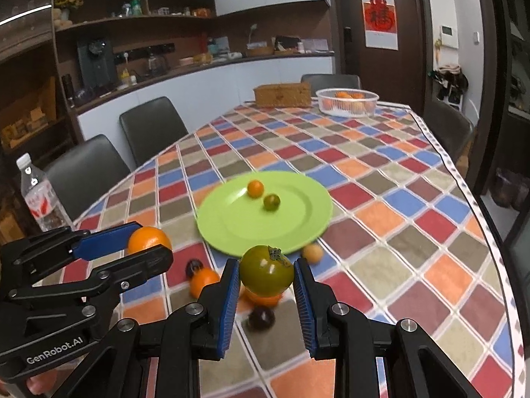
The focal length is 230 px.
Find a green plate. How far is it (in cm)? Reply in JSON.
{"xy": [234, 222], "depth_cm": 37.6}
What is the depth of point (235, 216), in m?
0.39
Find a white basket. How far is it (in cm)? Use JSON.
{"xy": [341, 107], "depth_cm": 80.1}
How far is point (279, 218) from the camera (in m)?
0.37
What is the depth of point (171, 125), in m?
1.20
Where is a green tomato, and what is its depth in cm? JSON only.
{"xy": [266, 271], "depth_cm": 11.1}
